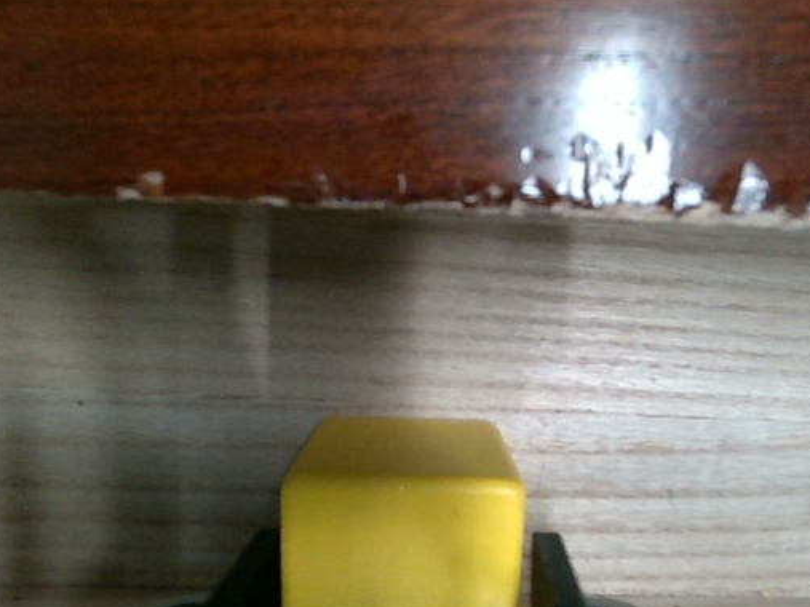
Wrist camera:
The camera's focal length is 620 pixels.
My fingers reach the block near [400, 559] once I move 0 cm to the left, 2 cm up and 4 cm back.
